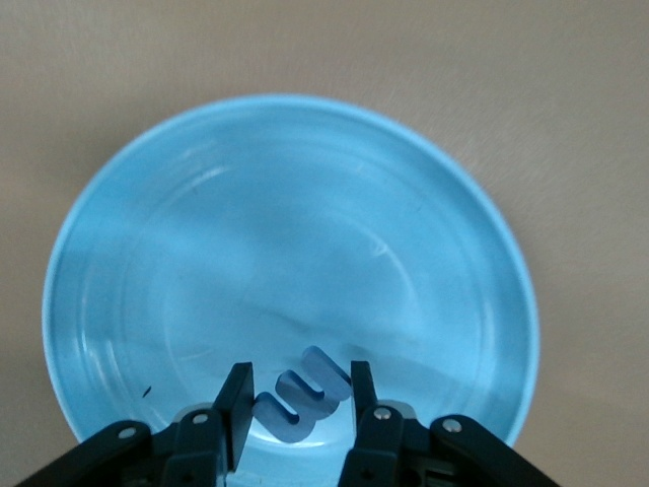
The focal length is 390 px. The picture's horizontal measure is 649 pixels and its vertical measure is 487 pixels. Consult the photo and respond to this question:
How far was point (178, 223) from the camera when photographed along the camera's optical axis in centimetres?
16.5

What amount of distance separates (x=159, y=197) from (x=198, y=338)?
0.212ft

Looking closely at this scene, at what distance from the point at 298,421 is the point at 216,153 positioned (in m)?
0.106

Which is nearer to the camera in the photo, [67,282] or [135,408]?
[67,282]

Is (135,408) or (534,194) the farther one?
(135,408)

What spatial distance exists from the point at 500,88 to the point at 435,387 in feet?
0.415

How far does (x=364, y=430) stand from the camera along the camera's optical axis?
110mm

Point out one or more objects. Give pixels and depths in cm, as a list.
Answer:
- blue letter (303, 395): 14.3 cm

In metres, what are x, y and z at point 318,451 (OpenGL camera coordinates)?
(-0.004, -0.097, -0.182)

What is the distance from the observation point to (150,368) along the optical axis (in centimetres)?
18.0

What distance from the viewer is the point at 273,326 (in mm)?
174

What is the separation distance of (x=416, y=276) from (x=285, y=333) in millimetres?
62

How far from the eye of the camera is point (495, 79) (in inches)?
6.01

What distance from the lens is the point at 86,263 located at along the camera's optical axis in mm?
161

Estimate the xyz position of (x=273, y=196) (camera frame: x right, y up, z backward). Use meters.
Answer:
(-0.022, 0.020, -0.163)

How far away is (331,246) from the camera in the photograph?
16.6cm

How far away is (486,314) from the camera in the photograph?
157 millimetres
